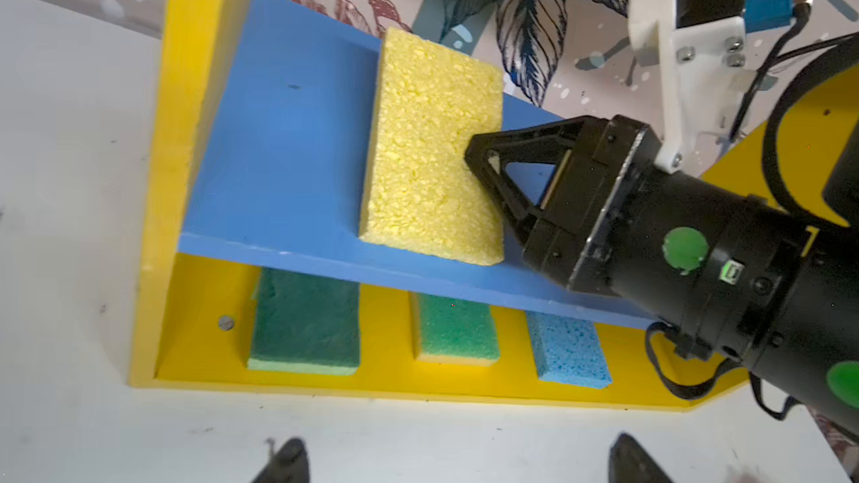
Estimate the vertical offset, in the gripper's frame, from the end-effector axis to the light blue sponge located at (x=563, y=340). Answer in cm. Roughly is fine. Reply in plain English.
The gripper's vertical error to the light blue sponge located at (x=563, y=340), expressed in its own frame, is 21 cm down.

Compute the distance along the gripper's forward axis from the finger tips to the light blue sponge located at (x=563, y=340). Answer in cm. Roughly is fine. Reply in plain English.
25 cm or so.

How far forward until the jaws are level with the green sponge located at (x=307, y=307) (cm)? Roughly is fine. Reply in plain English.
18 cm or so.

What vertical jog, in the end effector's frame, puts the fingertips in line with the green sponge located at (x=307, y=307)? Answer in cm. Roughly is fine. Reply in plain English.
In gripper coordinates, the vertical correction needed to align with the green sponge located at (x=307, y=307) is 11 cm down.

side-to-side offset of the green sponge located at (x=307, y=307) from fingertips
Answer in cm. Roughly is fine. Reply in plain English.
Roughly 10 cm to the left for the green sponge located at (x=307, y=307).

